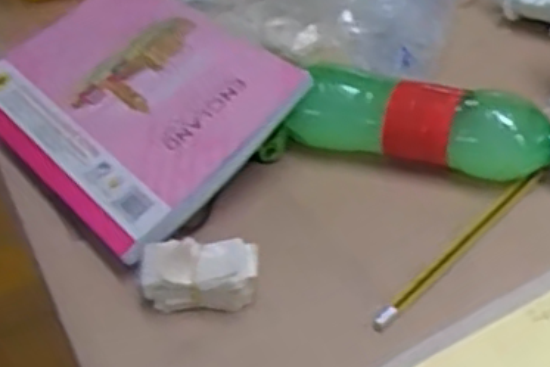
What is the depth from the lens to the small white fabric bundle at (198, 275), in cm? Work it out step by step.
Opposite edges: (139, 276), (258, 273)
Real span across the line of sight ≈ 7.4 cm
Span in the image = √((258 − 139)² + (276 − 273)²) = 119 px
Focal length ≈ 880 px
Distance from the camera = focal length × real span / span in the image = 880 × 7.4 / 119 = 54.7 cm
